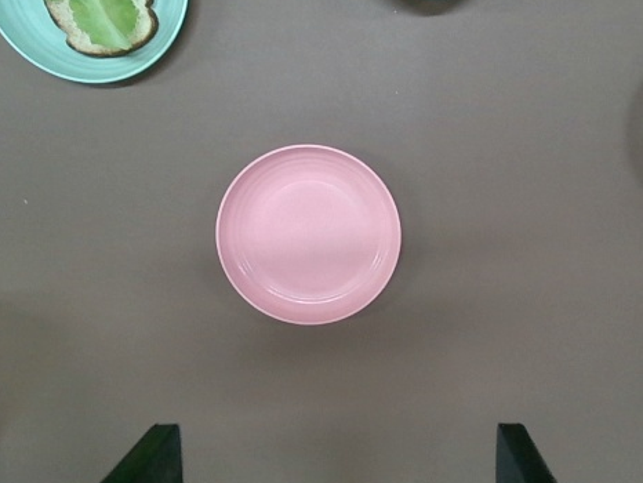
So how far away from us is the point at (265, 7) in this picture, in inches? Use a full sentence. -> The camera is separated from the point at (265, 7) by 21.9 inches.
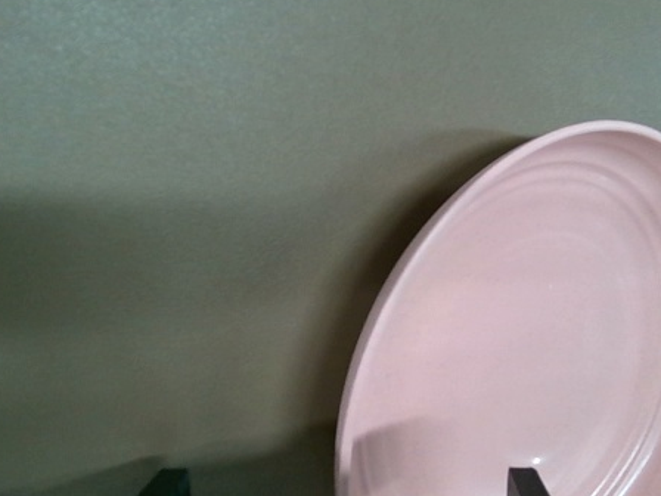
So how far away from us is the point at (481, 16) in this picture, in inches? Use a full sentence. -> The camera is separated from the point at (481, 16) by 7.0 inches.
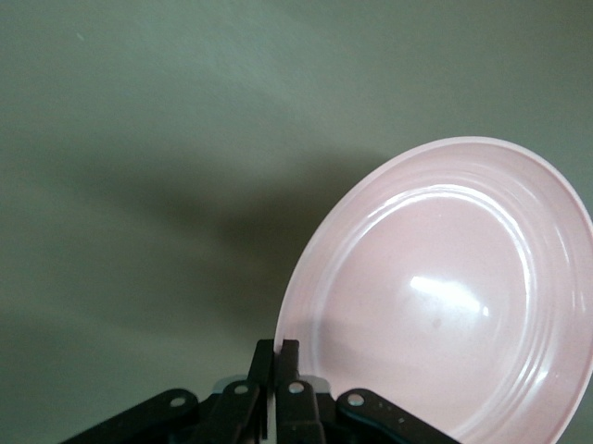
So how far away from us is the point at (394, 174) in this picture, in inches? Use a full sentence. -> The camera is separated from the point at (394, 174) by 5.7 inches.
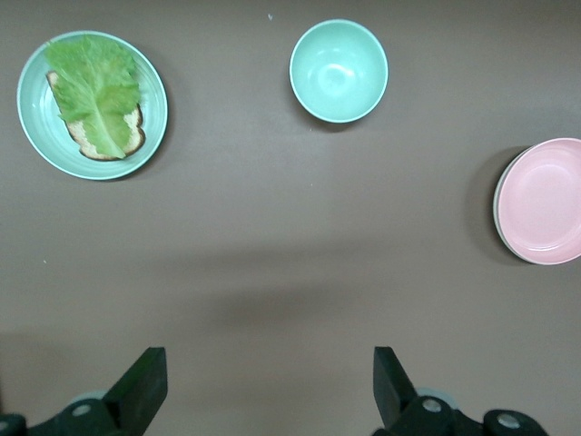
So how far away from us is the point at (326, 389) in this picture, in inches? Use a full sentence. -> The camera is separated from the point at (326, 389) by 22.9 inches.
